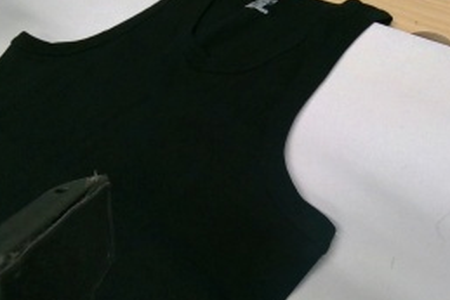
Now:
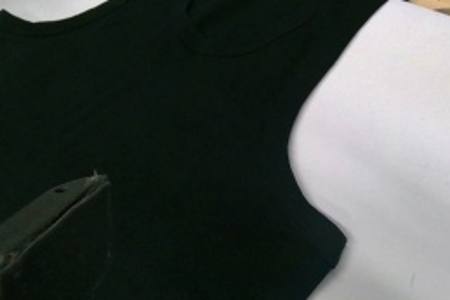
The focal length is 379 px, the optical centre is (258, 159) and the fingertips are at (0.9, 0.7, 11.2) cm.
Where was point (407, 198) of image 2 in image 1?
[388, 194]
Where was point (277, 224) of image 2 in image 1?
[275, 217]
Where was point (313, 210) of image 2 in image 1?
[307, 205]
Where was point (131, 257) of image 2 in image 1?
[146, 246]
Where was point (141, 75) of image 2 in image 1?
[152, 90]
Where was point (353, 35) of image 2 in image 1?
[341, 55]
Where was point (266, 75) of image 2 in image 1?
[264, 89]
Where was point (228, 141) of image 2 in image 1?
[231, 147]
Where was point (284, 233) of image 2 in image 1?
[281, 225]
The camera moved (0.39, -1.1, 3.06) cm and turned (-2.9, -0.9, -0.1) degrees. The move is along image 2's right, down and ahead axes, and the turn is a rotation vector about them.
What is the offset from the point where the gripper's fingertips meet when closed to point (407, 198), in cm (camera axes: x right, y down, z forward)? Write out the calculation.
In image 1: (388, 194)
Lens distortion: small
Without the rotation = (388, 194) rotated by (2.9, 0.9, 0.1) degrees = (394, 175)
Parallax in y = 175 − 198 = -23 px
Pixels from centre = 175 − 159 = 16 px
Depth = (focal length × move down − pixels from centre × move ahead) ÷ parallax = (379 × (-1.1) − 16 × 3.06) ÷ (-23) = (-416.9 − 48.96) ÷ (-23) = -465.86 ÷ (-23) = 20.3 cm
Right of the camera = (x − centre x) × depth ÷ focal length = (407 − 258) × 20.3 ÷ 379 = 8.0 cm
Down from the camera = (y − centre y) × depth ÷ focal length = (198 − 159) × 20.3 ÷ 379 = 2.1 cm
Offset = (right, down, depth) − fingertips = (8.0, 2.1, 20.3) − (0.9, 0.7, 11.2) = (7.1, 1.4, 9.1) cm
Between the fingers? no
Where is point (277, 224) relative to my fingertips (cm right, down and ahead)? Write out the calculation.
In image 1: (275, 217)
Lens distortion: small
Without the rotation = (275, 217) rotated by (2.9, 0.9, 0.1) degrees = (281, 198)
Parallax in y = 198 − 224 = -26 px
Pixels from centre = 198 − 159 = 39 px
Depth = (focal length × move down − pixels from centre × move ahead) ÷ parallax = (379 × (-1.1) − 39 × 3.06) ÷ (-26) = (-416.9 − 119.34) ÷ (-26) = -536.24 ÷ (-26) = 20.6 cm
Right of the camera = (x − centre x) × depth ÷ focal length = (277 − 258) × 20.6 ÷ 379 = 1.0 cm
Down from the camera = (y − centre y) × depth ÷ focal length = (224 − 159) × 20.6 ÷ 379 = 3.5 cm
Offset = (right, down, depth) − fingertips = (1.0, 3.5, 20.6) − (0.9, 0.7, 11.2) = (0.1, 2.8, 9.4) cm
Between the fingers? no
